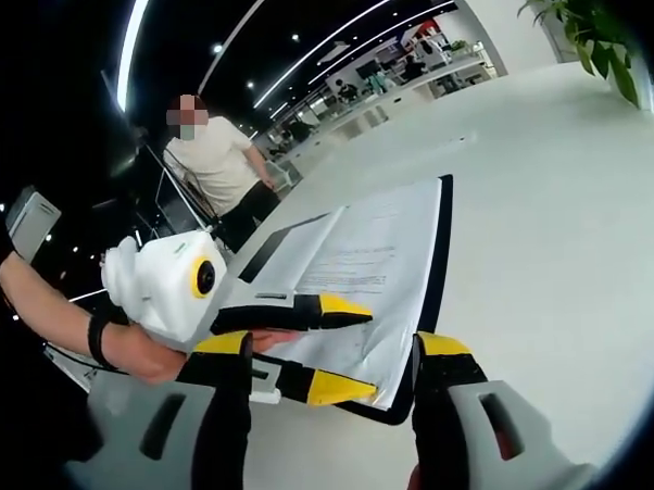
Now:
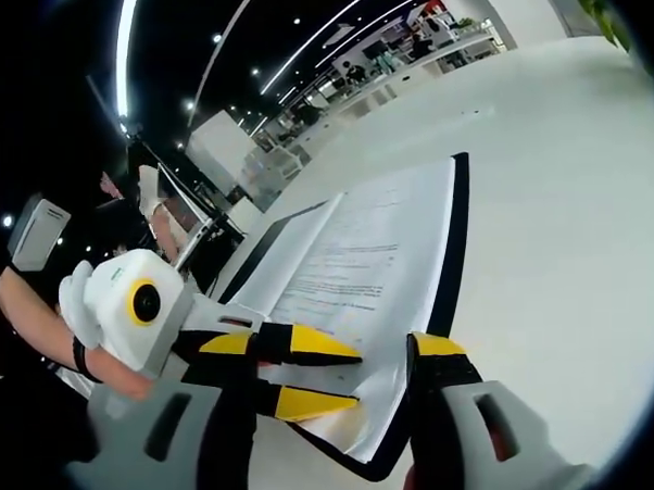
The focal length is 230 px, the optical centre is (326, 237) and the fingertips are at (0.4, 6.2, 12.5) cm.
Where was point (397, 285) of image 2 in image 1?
[397, 276]
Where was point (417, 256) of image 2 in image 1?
[412, 256]
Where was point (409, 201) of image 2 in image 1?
[403, 213]
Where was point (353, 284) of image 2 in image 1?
[361, 276]
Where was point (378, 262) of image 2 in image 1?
[381, 259]
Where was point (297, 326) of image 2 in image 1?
[323, 296]
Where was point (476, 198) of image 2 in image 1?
[457, 212]
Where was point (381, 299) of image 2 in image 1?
[386, 285]
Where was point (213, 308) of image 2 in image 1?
[249, 288]
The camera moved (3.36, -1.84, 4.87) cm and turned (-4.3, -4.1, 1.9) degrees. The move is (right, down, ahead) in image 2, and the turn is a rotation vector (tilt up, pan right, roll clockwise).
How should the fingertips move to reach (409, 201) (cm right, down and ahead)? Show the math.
In image 1: (403, 213)
Lens distortion: small
Without the rotation = (403, 213) rotated by (4.3, 4.1, -1.9) degrees = (422, 192)
Shift in x = 422 − 409 = 13 px
Pixels from centre = 422 − 326 = 96 px
Depth = (focal length × move right − pixels from centre × move ahead) ÷ shift = (230 × 3.36 − 96 × 4.87) ÷ 13 = (772.8 − 467.52) ÷ 13 = 305.28 ÷ 13 = 23.5 cm
Right of the camera ≈ 8.9 cm
Down from the camera ≈ -3.9 cm
From the fingertips = (right, down, depth) − fingertips = (8.9, -3.9, 23.5) − (0.4, 6.2, 12.5) = (8.5, -10.1, 11.0) cm
Between the fingers? no
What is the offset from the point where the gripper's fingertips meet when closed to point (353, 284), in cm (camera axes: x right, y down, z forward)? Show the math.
In image 1: (361, 276)
Lens distortion: small
Without the rotation = (361, 276) rotated by (4.3, 4.1, -1.9) degrees = (379, 257)
Shift in y = 257 − 284 = -27 px
Pixels from centre = 257 − 237 = 20 px
Depth = (focal length × move down − pixels from centre × move ahead) ÷ shift = (230 × (-1.84) − 20 × 4.87) ÷ (-27) = (-423.2 − 97.4) ÷ (-27) = -520.6 ÷ (-27) = 19.3 cm
Right of the camera = (x − centre x) × depth ÷ focal length = (353 − 326) × 19.3 ÷ 230 = 2.3 cm
Down from the camera = (y − centre y) × depth ÷ focal length = (284 − 237) × 19.3 ÷ 230 = 3.9 cm
From the fingertips = (right, down, depth) − fingertips = (2.3, 3.9, 19.3) − (0.4, 6.2, 12.5) = (1.9, -2.3, 6.8) cm
Between the fingers? no
